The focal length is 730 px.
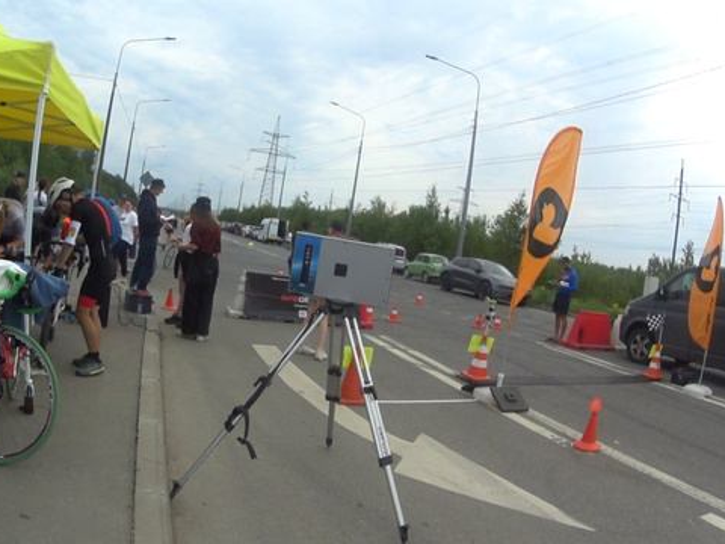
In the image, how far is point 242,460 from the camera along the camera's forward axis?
5066 mm

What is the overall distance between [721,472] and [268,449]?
4.13 m

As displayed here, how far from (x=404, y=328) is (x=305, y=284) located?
33.1ft

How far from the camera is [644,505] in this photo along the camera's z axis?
5.41 metres

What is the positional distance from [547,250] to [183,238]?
24.0ft

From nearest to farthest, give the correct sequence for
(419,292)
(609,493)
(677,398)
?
(609,493) < (677,398) < (419,292)

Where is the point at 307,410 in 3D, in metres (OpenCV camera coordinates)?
(-0.51, 1.28, 6.71)

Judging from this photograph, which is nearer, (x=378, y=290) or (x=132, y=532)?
(x=132, y=532)

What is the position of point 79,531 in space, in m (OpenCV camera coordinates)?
(-1.41, 1.29, 3.53)

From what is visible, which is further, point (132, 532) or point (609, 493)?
point (609, 493)

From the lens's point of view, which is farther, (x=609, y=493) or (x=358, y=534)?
(x=609, y=493)

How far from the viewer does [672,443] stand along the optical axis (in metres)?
7.54

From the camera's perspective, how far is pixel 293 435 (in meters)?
5.83

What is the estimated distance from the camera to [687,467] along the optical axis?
6.67 meters

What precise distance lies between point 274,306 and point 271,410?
6015 millimetres

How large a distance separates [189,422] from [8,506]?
2.15 metres

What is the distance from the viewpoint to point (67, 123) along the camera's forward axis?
8.57 meters

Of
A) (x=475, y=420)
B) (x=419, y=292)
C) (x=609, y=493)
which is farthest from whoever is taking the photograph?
(x=419, y=292)

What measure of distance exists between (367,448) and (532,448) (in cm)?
168

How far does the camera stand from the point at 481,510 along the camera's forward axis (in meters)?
4.81

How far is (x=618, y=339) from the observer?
592 inches

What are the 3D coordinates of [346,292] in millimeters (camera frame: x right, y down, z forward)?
(-93, 118, 4209)

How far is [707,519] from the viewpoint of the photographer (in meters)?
5.30
